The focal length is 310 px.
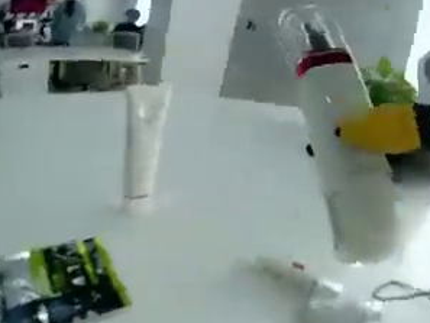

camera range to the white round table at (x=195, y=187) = 0.54 m.
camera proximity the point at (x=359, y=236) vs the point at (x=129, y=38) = The point at (x=359, y=236).
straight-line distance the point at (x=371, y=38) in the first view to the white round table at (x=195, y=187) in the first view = 2.55 m.
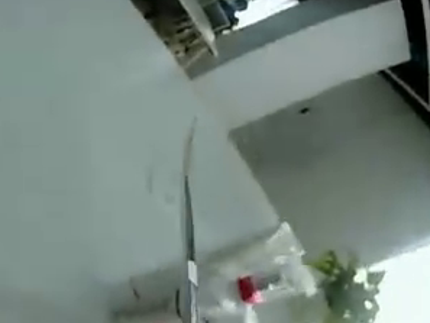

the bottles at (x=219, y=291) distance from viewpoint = 0.23 m.
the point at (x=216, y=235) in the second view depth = 0.62 m.
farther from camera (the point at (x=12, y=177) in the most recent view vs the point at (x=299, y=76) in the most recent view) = The point at (x=299, y=76) in the most recent view.
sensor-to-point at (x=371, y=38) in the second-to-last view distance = 2.31 m.
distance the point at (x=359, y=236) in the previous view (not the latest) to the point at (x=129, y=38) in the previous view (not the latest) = 3.78 m.
